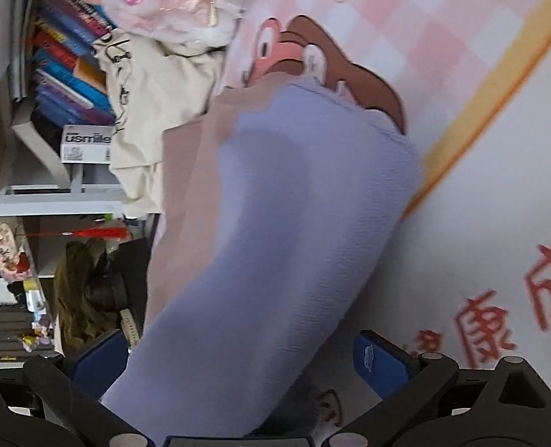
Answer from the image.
Query: Of the surface at (495, 64) and the surface at (446, 178), which one is farther from the camera?
Result: Of the surface at (446, 178) and the surface at (495, 64), the more distant from the viewpoint is the surface at (446, 178).
Query: Depth estimate for the surface at (493, 172), please.
Result: The surface at (493, 172) has a depth from the camera of 13 cm.
Query: Which one's nearer, the surface at (211, 368) or the surface at (142, 308)?
Result: Of the two, the surface at (211, 368) and the surface at (142, 308), the one nearest the camera is the surface at (211, 368).
Query: Depth to the surface at (111, 420), please.
Result: The surface at (111, 420) has a depth from the camera of 6 cm.
Query: How distant is the surface at (211, 368) from the surface at (111, 420)?
Result: The surface at (111, 420) and the surface at (211, 368) are 9 cm apart.
Query: Give an estimate of the distance between the surface at (446, 178) and the surface at (495, 64).
Result: Measured in 3D, the distance from the surface at (446, 178) to the surface at (495, 64) is 5 cm.
Query: How far into the scene is the surface at (287, 339), counting from the camera?
Result: The surface at (287, 339) is at a depth of 14 cm.
